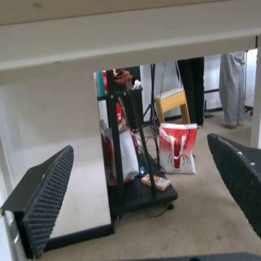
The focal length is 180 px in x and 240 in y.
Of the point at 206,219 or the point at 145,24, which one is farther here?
the point at 206,219

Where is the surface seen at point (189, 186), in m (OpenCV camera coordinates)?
(0.425, 0.306, 1.280)

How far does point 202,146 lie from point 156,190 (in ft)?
3.188

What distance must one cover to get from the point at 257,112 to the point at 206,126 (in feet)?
5.389

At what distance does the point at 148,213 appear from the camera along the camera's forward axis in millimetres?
1071

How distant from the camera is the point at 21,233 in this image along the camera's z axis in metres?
0.071

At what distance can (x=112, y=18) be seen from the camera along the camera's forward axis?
0.875ft

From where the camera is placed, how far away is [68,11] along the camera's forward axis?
238mm

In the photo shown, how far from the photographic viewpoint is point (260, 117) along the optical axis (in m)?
0.885

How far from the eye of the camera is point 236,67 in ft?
7.148

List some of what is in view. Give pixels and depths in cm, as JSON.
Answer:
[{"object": "black cart", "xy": [135, 181], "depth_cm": 125.1}]

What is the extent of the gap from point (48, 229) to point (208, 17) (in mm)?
322

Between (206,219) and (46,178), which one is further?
(206,219)

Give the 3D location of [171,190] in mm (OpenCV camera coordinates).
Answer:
(256, 285, 1111)

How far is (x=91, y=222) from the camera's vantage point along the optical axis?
3.079 ft

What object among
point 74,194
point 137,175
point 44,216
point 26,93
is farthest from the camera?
point 137,175

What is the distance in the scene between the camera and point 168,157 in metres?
1.428

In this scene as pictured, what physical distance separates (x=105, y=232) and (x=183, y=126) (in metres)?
0.842
